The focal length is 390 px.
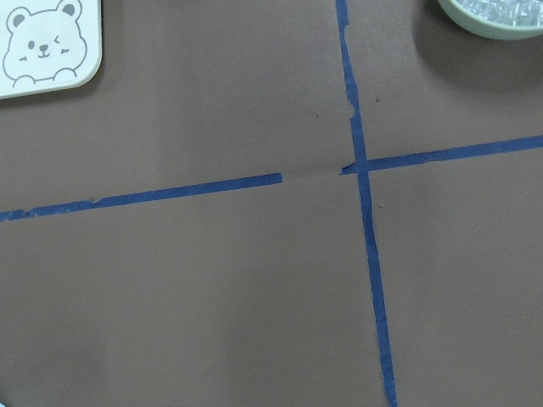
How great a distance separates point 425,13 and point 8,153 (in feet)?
1.446

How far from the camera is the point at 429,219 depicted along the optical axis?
1.101 feet

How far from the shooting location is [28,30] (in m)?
0.422

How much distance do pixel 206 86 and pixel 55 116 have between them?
16.7cm

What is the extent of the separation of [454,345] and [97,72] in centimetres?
42.5

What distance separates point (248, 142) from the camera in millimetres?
370

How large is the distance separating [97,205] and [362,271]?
10.50 inches

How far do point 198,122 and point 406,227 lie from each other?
21.6 cm

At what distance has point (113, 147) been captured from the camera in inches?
15.60

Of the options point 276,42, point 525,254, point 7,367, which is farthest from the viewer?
point 7,367

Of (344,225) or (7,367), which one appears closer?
(344,225)

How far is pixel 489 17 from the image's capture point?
30.1cm

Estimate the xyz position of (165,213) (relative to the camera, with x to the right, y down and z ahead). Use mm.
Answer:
(-104, 11, 381)

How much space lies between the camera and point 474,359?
32.2cm

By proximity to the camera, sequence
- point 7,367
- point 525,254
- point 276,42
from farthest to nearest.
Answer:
point 7,367 > point 276,42 > point 525,254

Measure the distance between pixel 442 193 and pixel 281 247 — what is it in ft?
0.483

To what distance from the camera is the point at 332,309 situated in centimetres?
34.5

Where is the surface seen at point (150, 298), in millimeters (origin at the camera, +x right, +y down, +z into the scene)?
(-117, 93, 377)

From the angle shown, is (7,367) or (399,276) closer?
(399,276)

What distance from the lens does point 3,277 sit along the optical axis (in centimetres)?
40.9

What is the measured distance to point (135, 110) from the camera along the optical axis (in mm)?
394

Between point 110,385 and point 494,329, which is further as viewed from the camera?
point 110,385

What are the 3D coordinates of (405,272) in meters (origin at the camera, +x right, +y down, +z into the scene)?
(0.114, 0.060, 0.336)
